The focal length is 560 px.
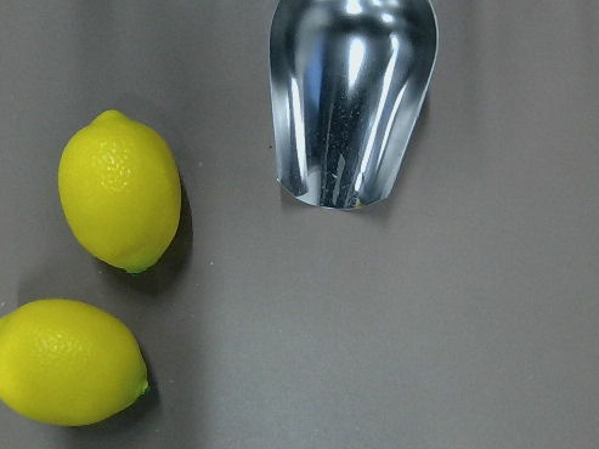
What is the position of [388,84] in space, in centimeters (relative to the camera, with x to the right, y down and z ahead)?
(5.3, -8.3, 32.9)

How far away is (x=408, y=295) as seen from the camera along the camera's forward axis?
0.368 m

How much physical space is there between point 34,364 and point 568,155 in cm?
34.5

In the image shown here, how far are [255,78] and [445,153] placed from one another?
13.3 centimetres

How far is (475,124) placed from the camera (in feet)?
1.184

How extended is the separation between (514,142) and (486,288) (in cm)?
9.8

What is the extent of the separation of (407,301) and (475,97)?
0.462ft

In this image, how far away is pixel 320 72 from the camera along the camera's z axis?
33.0 cm

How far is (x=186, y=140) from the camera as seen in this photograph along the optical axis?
1.197 ft

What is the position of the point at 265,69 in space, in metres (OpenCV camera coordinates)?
(-0.022, -0.100, 0.361)

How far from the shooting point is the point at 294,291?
1.212 ft

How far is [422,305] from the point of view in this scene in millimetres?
369

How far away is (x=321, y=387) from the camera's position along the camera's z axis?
1.223ft

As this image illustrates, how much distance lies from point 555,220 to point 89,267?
30.6cm

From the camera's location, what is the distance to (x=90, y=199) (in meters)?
0.303

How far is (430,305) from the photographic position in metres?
0.369

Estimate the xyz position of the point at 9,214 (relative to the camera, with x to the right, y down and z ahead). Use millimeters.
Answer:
(-186, -7, 369)

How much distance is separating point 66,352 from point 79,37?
0.197 meters
